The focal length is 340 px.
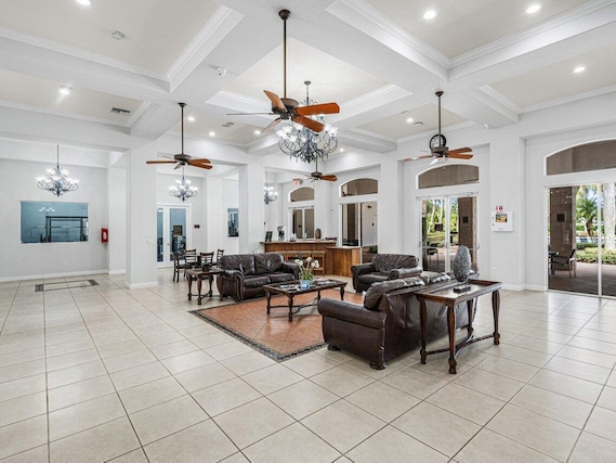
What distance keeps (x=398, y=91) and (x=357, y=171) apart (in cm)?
562

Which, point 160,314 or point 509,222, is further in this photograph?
point 509,222

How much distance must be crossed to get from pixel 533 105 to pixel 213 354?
736 centimetres

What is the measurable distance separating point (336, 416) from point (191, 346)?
226cm

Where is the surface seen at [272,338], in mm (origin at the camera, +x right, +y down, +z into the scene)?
(-450, 1365, 4341)

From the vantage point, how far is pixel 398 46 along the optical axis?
413cm

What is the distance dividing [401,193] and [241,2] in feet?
23.9

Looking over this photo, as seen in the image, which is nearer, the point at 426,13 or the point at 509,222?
the point at 426,13

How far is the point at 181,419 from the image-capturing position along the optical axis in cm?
260

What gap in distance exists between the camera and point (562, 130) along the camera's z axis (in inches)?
259

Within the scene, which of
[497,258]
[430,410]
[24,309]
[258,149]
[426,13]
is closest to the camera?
[430,410]

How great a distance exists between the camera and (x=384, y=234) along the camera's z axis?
1012 cm

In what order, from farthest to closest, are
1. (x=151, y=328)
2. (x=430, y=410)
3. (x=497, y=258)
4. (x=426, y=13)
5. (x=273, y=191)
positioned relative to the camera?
(x=273, y=191), (x=497, y=258), (x=151, y=328), (x=426, y=13), (x=430, y=410)

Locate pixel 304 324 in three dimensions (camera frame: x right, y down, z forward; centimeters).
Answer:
(-4, 135, 494)

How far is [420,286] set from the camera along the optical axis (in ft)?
12.4

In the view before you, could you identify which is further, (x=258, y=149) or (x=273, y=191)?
(x=273, y=191)

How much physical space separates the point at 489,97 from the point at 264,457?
649cm

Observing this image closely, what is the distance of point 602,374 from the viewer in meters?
3.21

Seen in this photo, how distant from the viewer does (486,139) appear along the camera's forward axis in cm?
760

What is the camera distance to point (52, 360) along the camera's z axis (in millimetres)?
3837

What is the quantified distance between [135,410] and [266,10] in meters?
3.77

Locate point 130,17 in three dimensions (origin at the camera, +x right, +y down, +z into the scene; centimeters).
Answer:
(-202, -243, 393)

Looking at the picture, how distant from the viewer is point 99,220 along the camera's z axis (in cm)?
1093
